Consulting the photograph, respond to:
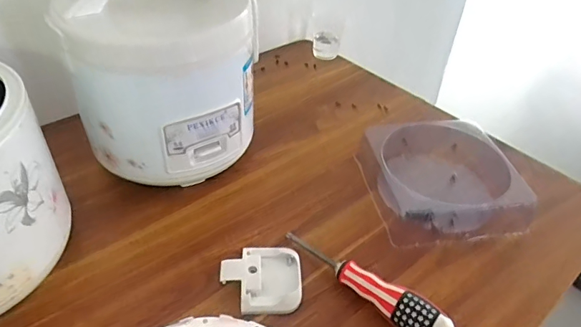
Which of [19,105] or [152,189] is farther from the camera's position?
[152,189]

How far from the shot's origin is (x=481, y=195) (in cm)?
55.8

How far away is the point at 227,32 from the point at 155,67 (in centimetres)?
8.4

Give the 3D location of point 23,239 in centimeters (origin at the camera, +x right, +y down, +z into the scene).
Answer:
(-22.1, 6.2, 36.1)

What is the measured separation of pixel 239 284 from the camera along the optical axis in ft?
1.371

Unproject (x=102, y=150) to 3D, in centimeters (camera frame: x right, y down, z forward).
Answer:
(-21.2, -1.5, 49.4)

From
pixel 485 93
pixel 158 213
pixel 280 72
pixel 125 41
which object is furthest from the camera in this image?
pixel 485 93

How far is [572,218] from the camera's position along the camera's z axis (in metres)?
0.569

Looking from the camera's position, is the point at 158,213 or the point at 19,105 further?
the point at 158,213

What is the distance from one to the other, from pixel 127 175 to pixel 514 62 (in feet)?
4.519

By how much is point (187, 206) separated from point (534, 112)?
1.308m

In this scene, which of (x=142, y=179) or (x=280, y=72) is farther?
(x=280, y=72)

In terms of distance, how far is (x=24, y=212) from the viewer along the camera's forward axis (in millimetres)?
356

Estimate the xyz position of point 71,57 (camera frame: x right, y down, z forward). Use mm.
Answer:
(-214, -103, 425)

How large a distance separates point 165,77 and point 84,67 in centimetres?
7.7

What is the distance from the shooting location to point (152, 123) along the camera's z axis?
0.468 metres

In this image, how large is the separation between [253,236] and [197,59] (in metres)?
0.200

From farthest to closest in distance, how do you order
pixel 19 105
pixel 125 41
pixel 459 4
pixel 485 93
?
pixel 485 93, pixel 459 4, pixel 125 41, pixel 19 105

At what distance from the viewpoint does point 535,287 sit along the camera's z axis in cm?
45.6

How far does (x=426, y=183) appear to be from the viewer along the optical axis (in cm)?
59.8

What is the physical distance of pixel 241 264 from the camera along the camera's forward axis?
0.431 meters

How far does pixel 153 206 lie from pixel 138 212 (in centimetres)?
1.8

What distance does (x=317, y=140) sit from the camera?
630 mm
